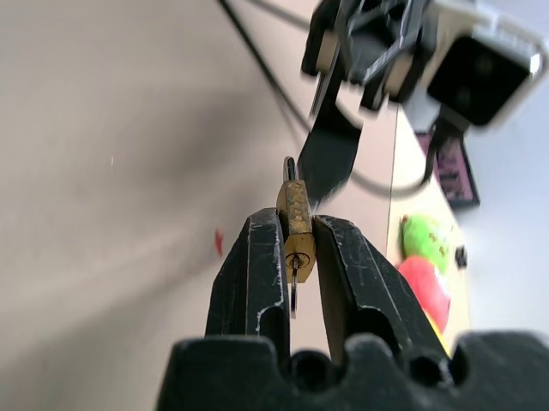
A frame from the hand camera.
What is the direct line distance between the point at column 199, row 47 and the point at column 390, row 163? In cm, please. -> Around 38.6cm, point to point.
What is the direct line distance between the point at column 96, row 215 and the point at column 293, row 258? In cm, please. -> Around 10.3cm, point to point.
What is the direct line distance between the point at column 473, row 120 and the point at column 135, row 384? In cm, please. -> Around 20.6cm, point to point.
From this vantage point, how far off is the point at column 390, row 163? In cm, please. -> About 54.5cm.
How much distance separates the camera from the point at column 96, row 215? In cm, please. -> It's about 15.6cm away.
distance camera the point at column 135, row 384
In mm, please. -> The depth is 150mm.
